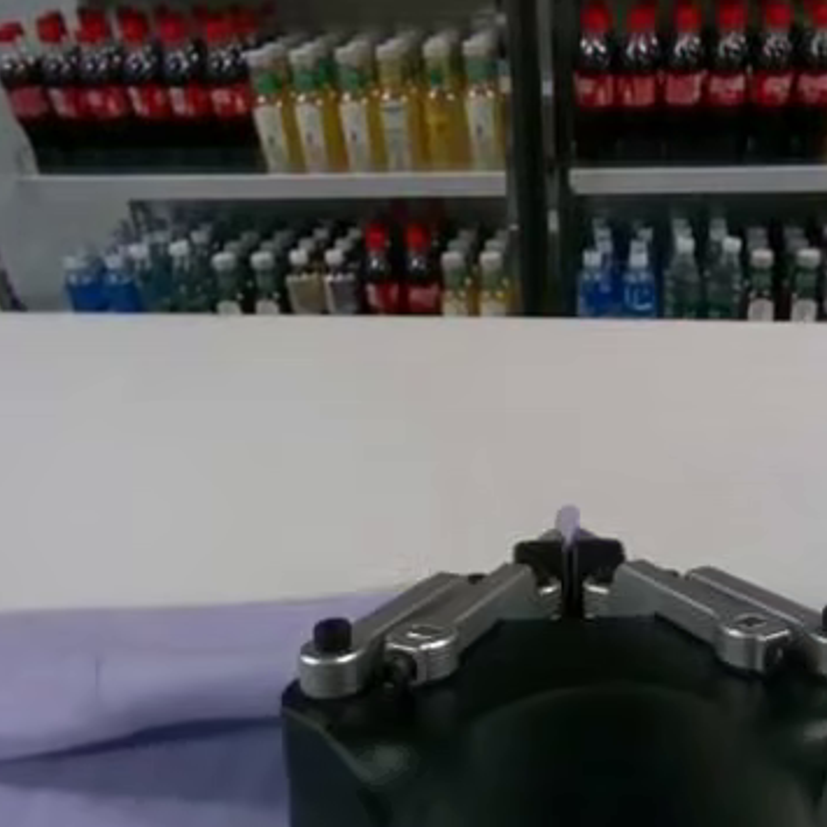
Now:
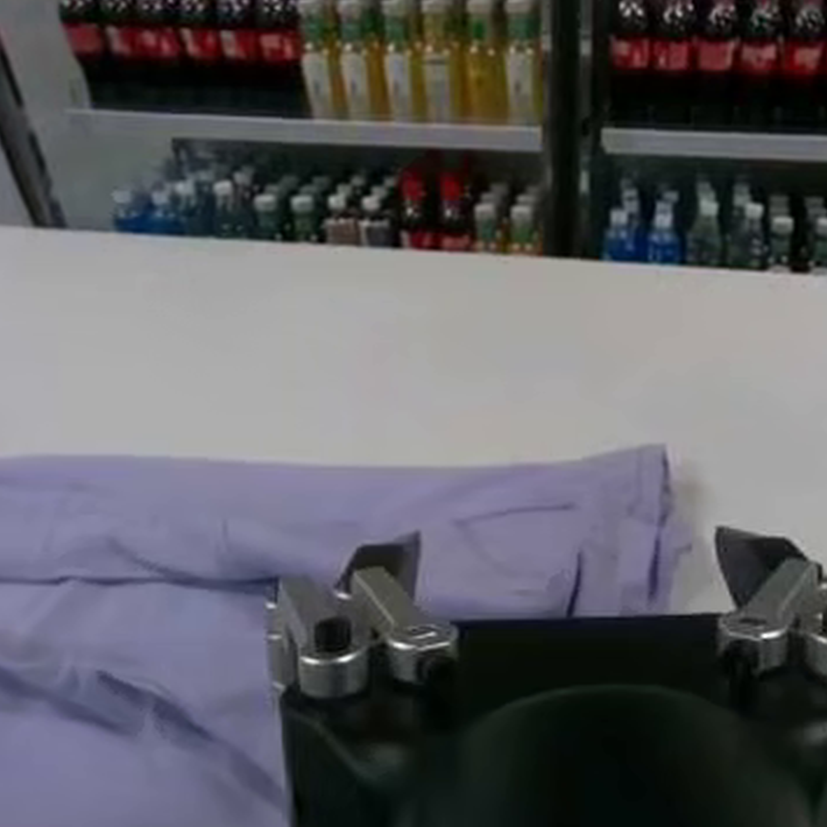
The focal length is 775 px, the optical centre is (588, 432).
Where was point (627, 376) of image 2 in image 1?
[593, 455]
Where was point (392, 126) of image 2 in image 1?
[352, 177]
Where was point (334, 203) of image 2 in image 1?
[296, 258]
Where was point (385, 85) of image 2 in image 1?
[342, 135]
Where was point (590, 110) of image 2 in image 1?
[555, 151]
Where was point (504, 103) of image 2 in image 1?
[466, 148]
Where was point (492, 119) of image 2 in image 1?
[455, 165]
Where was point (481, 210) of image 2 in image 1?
[448, 258]
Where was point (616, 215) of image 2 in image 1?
[589, 256]
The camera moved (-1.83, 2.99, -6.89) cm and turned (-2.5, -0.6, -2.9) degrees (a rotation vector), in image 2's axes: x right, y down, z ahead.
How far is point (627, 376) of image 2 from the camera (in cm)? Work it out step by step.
Match in image 1: (593, 455)
Lens distortion: small
With the camera's turn undone = (593, 455) rotated by (2.5, 0.6, 2.9) degrees = (601, 422)
Shift in y = 422 − 376 = 46 px
Pixels from centre = 422 − 432 = -10 px
Depth = (focal length × move down − pixels from centre × move ahead) / shift = (775 × 2.99 − (-10) × (-6.89)) / 46 = (2317.25 − 68.9) / 46 = 2248.35 / 46 = 48.9 cm
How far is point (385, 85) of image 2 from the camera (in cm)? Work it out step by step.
Match in image 1: (342, 135)
Lens distortion: small
With the camera's turn undone = (342, 135) rotated by (2.5, 0.6, 2.9) degrees = (363, 84)
Shift in x = 363 − 385 = -22 px
Pixels from centre = 363 − 588 = -225 px
Depth = (focal length × move right − pixels from centre × move ahead) / shift = (775 × (-1.83) − (-225) × (-6.89)) / (-22) = (-1418.25 − 1550.25) / (-22) = -2968.5 / (-22) = 134.9 cm
